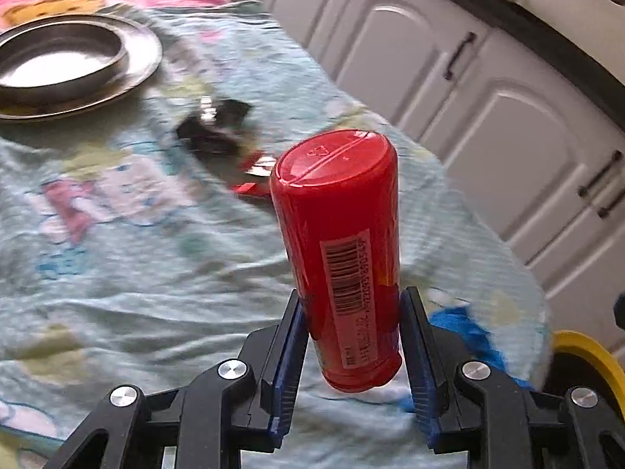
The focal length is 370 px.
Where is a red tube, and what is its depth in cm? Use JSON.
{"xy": [335, 183], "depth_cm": 7.6}
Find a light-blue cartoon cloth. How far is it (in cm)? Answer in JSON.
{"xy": [52, 265], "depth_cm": 13.7}
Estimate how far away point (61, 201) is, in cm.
16.2
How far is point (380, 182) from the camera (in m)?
0.08
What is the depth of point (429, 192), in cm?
32.2
